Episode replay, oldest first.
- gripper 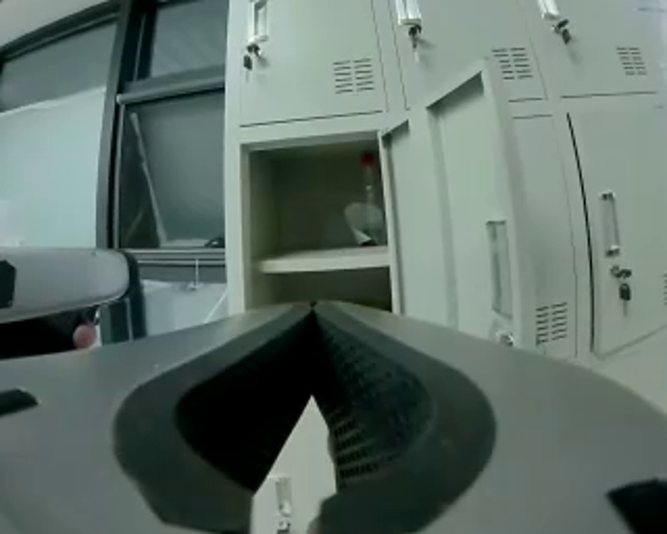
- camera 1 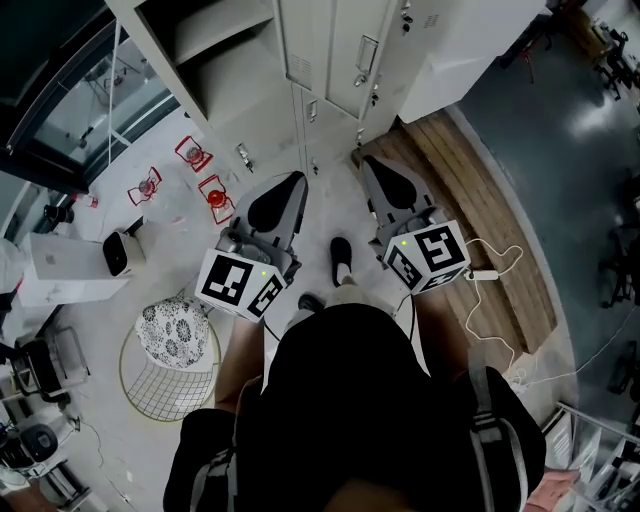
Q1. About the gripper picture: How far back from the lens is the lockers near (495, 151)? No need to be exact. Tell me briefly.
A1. 257 millimetres.

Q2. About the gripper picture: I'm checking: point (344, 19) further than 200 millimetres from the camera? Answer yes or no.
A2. yes

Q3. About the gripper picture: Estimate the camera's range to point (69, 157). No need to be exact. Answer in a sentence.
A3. It's about 1394 millimetres away.

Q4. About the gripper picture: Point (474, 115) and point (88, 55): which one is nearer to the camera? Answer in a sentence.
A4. That would be point (474, 115).

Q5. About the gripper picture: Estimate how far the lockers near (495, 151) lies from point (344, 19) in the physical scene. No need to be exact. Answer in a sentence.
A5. I'd say 401 millimetres.

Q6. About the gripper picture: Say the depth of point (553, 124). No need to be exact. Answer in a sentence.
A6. The camera is 439 millimetres from point (553, 124).

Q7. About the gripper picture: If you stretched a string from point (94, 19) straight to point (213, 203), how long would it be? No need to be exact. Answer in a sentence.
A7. My estimate is 1576 millimetres.

